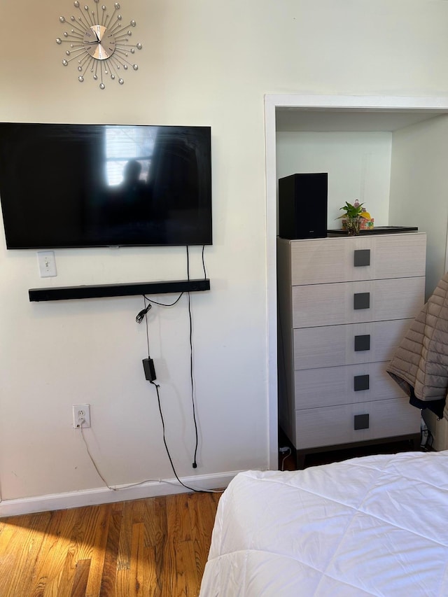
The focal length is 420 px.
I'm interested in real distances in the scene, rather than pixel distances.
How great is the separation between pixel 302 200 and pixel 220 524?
1.50 m

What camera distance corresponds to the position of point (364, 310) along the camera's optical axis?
7.32 ft

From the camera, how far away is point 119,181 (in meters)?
1.84

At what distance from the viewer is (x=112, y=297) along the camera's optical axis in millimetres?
2008

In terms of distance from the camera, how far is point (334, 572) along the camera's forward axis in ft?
2.90

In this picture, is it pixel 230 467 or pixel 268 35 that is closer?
pixel 268 35

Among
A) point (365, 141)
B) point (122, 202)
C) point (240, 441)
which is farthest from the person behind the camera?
point (365, 141)

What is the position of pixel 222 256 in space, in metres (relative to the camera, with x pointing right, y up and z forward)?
(-0.01, 0.21, 2.05)

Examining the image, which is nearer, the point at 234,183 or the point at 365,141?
the point at 234,183

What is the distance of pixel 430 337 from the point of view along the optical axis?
1.93 metres

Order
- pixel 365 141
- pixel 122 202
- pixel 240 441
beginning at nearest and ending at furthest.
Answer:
1. pixel 122 202
2. pixel 240 441
3. pixel 365 141

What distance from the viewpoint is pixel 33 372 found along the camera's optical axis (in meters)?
2.00

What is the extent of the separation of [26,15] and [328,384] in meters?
2.21

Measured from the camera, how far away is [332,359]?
7.35 feet

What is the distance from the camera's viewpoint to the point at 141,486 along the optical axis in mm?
2168

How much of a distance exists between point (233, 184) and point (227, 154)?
14cm

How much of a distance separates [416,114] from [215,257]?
1.33m

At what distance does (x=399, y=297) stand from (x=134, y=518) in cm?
177

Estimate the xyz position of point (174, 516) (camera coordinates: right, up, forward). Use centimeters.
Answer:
(-24, -106, 204)

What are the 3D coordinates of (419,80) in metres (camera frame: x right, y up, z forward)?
(0.96, 1.07, 2.06)

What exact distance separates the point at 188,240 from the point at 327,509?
128 centimetres

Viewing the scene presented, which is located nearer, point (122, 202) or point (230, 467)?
point (122, 202)

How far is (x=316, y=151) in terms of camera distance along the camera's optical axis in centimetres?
259
